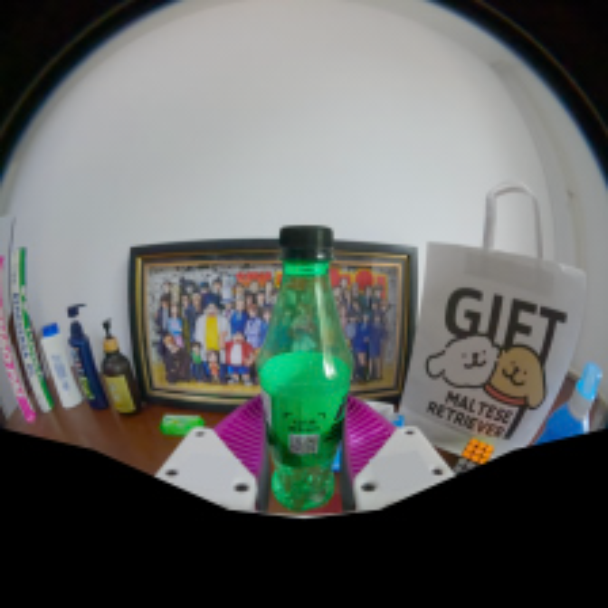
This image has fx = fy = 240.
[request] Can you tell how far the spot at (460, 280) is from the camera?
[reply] The depth is 30.3 centimetres.
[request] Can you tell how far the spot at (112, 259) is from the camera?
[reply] The depth is 43.9 centimetres.
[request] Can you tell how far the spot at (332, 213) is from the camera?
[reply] The depth is 49.1 centimetres.
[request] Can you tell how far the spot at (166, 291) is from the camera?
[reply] The depth is 43.3 centimetres.
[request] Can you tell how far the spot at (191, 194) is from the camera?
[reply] The depth is 44.4 centimetres.
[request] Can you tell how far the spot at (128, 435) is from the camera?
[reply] The depth is 30.4 centimetres.
